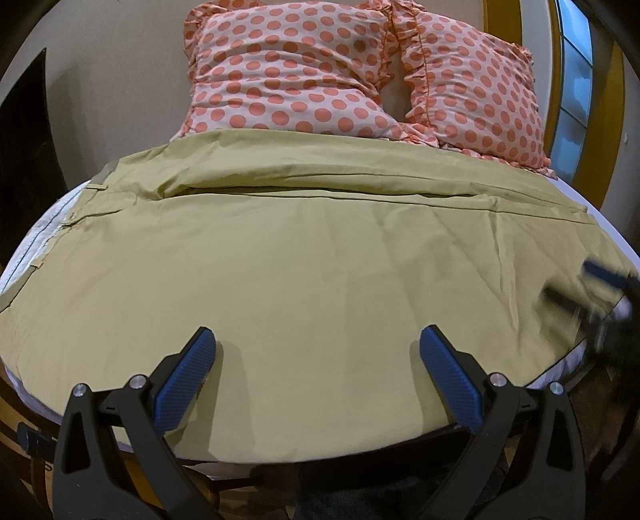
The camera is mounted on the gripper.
camera range gap the spot at (507,141) over the spot at (294,338): 0.255 metres
more distant of the spot at (496,320) / the spot at (319,70): the spot at (319,70)
the spot at (424,404)/the spot at (287,193) farther from lens: the spot at (287,193)
depth of the spot at (260,363): 0.106 metres
spatial distance the spot at (260,363) to the spot at (424,404): 0.078 metres
Distance (the spot at (287,193), the spot at (507,141)): 0.505 metres
distance the spot at (319,70) to the spot at (496,320): 0.500 metres
